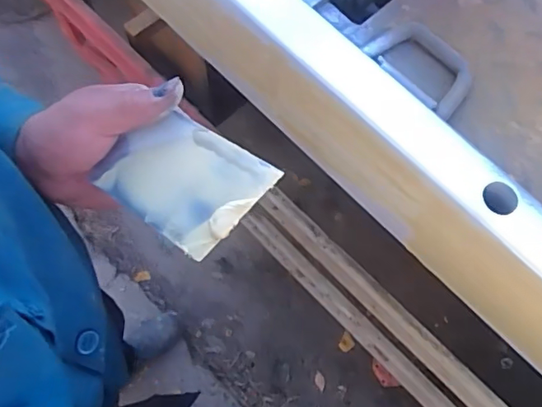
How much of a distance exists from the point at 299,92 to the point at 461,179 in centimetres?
13.5

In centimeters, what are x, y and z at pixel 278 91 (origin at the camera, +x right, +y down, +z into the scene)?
(0.6, -9.1, 42.8)

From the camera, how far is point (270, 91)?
0.439 m

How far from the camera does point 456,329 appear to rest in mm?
1574

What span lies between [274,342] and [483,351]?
2.010ft

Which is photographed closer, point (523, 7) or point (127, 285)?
point (523, 7)

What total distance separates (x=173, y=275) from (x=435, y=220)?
1355 mm

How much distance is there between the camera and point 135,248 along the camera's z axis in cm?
164.8

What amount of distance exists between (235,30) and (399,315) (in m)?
0.689

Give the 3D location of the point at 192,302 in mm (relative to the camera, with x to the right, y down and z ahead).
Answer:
(-241, 304, 1619)

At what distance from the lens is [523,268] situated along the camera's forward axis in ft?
1.093

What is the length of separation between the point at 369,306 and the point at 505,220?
2.348 feet

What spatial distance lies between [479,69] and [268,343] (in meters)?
1.266

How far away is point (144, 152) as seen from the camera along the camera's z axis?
0.366 metres

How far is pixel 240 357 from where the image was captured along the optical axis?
153.3 cm

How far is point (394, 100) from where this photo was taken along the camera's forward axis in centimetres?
35.9

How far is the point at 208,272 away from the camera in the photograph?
5.413 ft

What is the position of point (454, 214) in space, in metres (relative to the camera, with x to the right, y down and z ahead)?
(0.121, 0.007, 0.349)

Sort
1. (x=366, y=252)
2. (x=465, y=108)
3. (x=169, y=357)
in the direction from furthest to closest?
(x=366, y=252) → (x=169, y=357) → (x=465, y=108)

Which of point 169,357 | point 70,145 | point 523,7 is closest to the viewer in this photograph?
point 70,145

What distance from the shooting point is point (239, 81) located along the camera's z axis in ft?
1.532

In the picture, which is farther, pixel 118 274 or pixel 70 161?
pixel 118 274

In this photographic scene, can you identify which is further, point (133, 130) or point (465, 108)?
point (465, 108)
